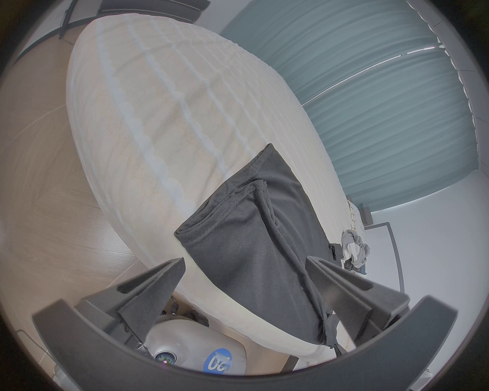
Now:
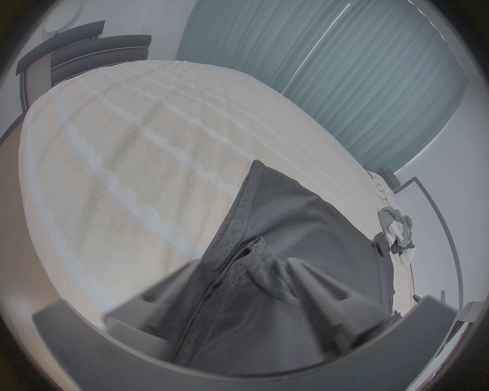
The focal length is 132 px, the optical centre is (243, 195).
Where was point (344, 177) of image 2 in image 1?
[325, 190]
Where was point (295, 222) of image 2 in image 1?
[282, 189]
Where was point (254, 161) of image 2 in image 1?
[269, 144]
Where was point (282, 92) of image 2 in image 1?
[303, 104]
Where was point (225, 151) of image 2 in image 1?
[253, 130]
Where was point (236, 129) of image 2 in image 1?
[262, 119]
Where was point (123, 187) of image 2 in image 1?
[194, 119]
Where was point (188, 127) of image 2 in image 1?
[235, 103]
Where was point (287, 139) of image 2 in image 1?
[292, 142]
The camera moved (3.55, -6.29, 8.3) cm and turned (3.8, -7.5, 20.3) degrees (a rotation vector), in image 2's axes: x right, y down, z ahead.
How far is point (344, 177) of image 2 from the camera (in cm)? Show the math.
Match in image 1: (325, 190)
Lens distortion: too large to triangulate
Depth by eye ≈ 42.5 cm
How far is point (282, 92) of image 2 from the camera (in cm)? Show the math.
Match in image 1: (303, 104)
Lens distortion: too large to triangulate
Depth by eye ≈ 119.0 cm
